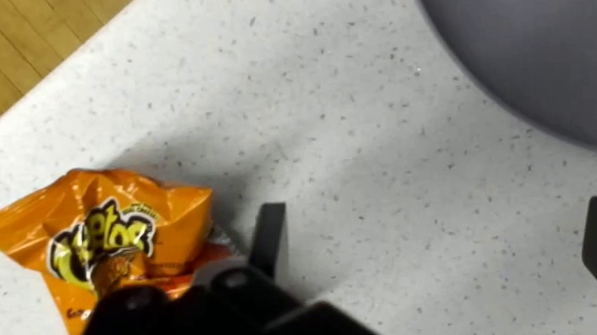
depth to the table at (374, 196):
27 cm.
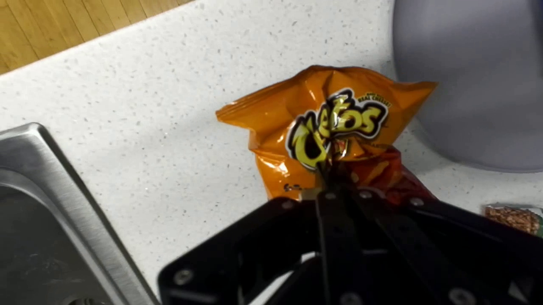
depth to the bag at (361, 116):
15 cm.
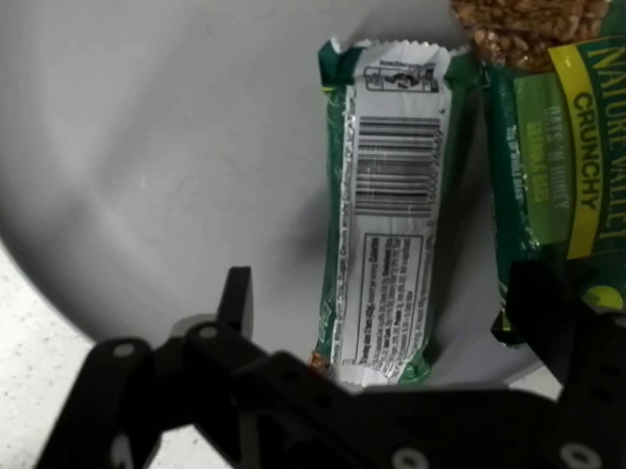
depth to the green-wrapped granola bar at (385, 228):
16 cm.
